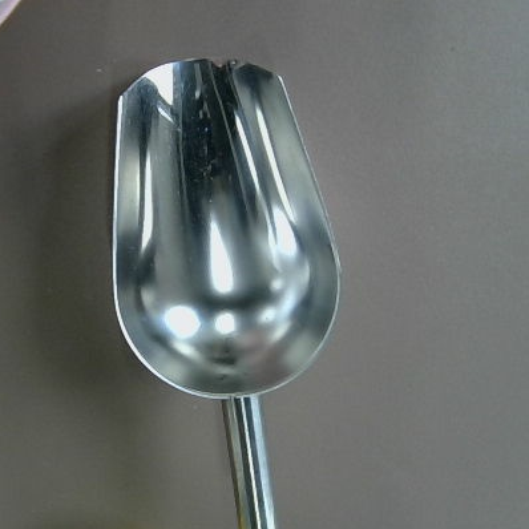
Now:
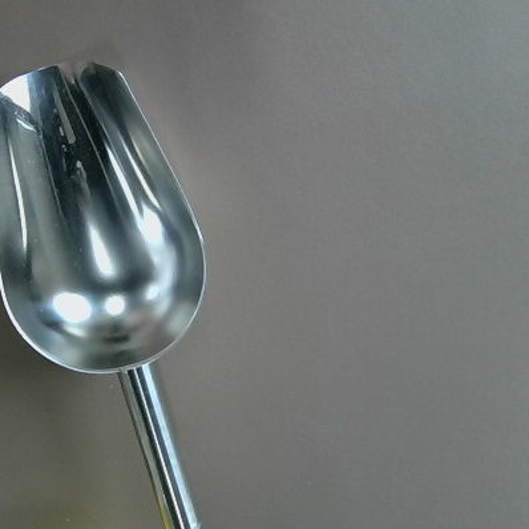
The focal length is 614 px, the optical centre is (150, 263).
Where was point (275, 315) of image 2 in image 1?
[383, 355]
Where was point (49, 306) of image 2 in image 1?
[158, 315]
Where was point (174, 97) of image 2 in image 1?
[320, 109]
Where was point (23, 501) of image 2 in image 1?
[81, 515]
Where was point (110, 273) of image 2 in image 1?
[229, 287]
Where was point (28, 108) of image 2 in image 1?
[170, 100]
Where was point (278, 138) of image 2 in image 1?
[422, 168]
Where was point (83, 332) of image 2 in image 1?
[189, 349]
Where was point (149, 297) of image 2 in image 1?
[265, 319]
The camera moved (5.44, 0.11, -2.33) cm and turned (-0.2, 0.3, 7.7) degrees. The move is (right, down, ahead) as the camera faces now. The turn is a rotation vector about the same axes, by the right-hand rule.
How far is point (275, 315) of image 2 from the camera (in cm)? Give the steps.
Match in image 1: (383, 355)
Lens distortion: small
Without the rotation = (383, 355) rotated by (0.2, -0.3, -7.7) degrees = (389, 321)
Parallax in x = 389 - 275 = 114 px
Pixels from centre = 389 - 150 = 239 px
Depth = (focal length * move right - pixels from centre * move ahead) / parallax = (614 * 5.44 - 239 * (-2.33)) / 114 = (3340.16 - (-556.87)) / 114 = 3897.03 / 114 = 34.2 cm
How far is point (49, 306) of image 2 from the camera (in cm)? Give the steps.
Match in image 1: (158, 315)
Lens distortion: small
Without the rotation = (158, 315) rotated by (0.2, -0.3, -7.7) degrees = (162, 312)
Parallax in x = 162 - 49 = 113 px
Pixels from centre = 162 - 150 = 12 px
Depth = (focal length * move right - pixels from centre * move ahead) / parallax = (614 * 5.44 - 12 * (-2.33)) / 113 = (3340.16 - (-27.96)) / 113 = 3368.12 / 113 = 29.8 cm
